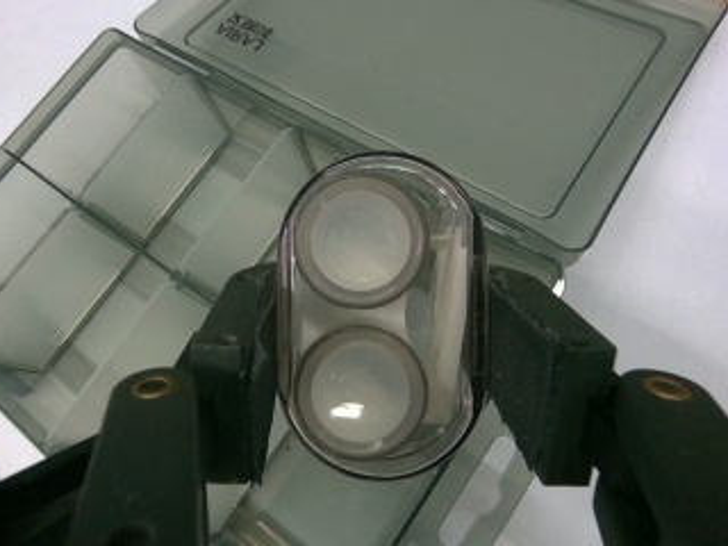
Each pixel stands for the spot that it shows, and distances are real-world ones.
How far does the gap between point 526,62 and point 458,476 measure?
6.33 inches

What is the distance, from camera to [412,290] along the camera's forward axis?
87mm

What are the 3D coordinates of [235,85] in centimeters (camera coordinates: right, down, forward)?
(-4.8, -7.1, 18.3)

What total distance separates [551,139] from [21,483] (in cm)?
18.6

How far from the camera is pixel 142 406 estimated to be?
6.1cm

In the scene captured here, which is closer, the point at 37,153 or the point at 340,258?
the point at 340,258

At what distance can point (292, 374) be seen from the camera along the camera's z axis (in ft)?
0.290

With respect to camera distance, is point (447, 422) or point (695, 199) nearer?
point (447, 422)

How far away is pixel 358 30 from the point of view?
0.215 metres

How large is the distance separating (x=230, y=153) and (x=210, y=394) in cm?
16.3

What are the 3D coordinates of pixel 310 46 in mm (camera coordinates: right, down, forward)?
(-23, -97, 211)

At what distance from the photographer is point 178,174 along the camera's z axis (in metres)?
0.200

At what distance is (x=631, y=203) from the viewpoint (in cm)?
18.6

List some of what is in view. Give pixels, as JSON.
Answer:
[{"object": "clear oval case", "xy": [378, 312]}]

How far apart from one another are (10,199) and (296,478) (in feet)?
0.504

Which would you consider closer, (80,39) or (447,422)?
(447,422)

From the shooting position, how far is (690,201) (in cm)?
18.3

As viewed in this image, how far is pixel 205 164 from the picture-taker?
0.209 m
